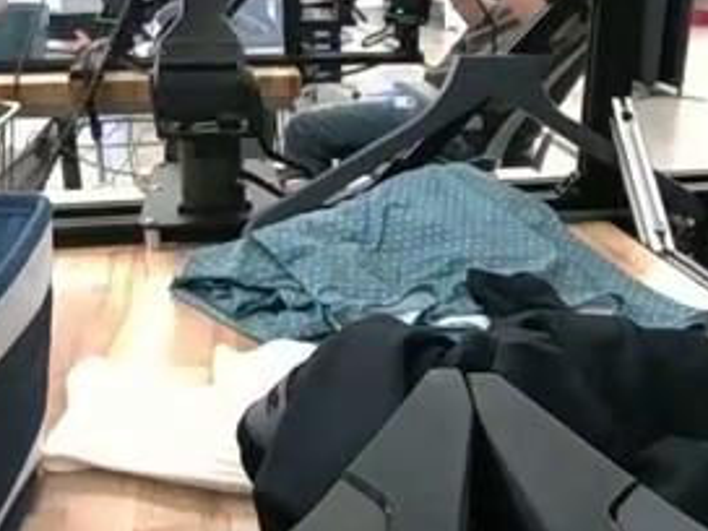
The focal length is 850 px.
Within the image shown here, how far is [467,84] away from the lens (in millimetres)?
866

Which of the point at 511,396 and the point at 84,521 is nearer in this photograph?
the point at 511,396

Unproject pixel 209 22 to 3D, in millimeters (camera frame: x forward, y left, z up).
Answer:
(736, 124, 210)

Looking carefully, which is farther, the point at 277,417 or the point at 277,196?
the point at 277,196

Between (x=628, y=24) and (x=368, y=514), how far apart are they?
0.893m

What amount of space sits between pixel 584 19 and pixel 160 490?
66.0 cm

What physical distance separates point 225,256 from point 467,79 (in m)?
0.318

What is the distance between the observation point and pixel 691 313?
2.102 ft

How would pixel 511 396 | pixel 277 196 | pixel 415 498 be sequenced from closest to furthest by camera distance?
pixel 415 498 → pixel 511 396 → pixel 277 196

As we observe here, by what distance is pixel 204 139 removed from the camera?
2.577ft

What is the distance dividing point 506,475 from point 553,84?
884 mm

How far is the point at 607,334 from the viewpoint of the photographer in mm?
362

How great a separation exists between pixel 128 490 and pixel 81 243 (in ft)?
1.532

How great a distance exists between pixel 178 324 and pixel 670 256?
1.567 ft

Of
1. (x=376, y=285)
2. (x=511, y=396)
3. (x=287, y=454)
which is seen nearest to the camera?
(x=511, y=396)

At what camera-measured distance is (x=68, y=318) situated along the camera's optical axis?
69.1 centimetres

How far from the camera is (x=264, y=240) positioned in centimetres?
72.5

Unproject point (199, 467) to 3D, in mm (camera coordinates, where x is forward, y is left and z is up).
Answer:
(458, 83, -109)

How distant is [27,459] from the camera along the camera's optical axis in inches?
17.52

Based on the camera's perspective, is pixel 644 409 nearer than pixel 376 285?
Yes

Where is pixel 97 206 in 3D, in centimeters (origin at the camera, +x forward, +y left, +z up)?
(91.1, 27.2, 6.2)

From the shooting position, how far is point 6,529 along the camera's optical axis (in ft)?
1.415

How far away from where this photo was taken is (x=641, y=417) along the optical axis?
341mm
